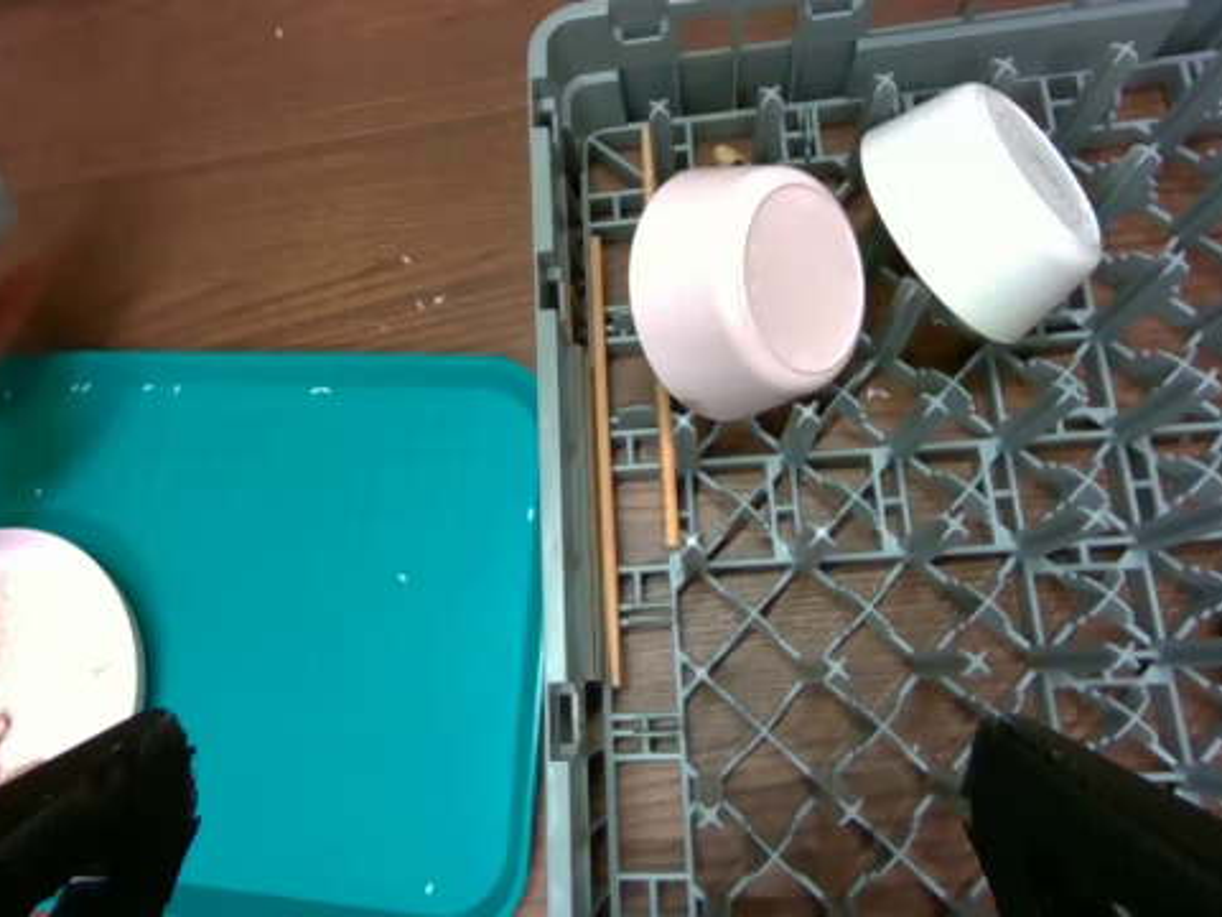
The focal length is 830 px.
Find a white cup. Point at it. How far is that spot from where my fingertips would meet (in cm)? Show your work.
Where the fingertips would meet: pixel (578, 758), depth ≈ 9.5 cm
White cup: pixel (744, 268), depth ≈ 33.0 cm
Forward = object depth - fingertip depth = 33.0 - 9.5 = 23.5 cm
Right of the fingertips ≈ 6.6 cm
Down from the fingertips ≈ -10.9 cm
Distance = √(forward² + right² + down²) = √(23.5² + 6.6² + (-10.9)²) = 26.7 cm
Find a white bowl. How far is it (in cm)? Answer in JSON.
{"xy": [59, 650], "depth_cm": 46.1}
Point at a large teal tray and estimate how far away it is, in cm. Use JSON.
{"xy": [291, 492], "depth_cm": 47.2}
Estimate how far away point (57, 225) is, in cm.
55.6
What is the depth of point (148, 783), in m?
0.086
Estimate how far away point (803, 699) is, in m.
0.396
